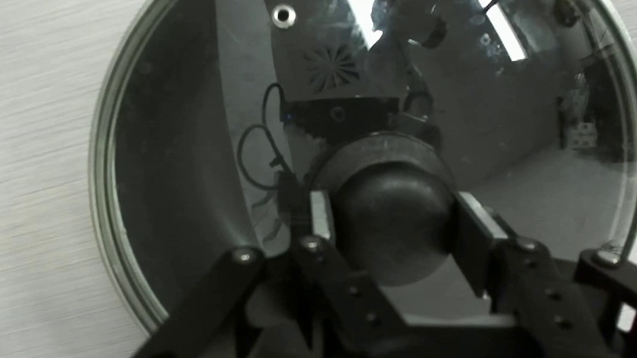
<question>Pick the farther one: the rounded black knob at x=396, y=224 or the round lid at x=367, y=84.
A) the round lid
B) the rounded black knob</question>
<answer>A)</answer>
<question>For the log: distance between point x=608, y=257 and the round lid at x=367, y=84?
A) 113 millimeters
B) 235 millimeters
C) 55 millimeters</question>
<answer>A)</answer>
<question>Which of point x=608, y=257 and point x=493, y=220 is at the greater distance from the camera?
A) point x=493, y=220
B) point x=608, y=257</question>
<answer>A)</answer>
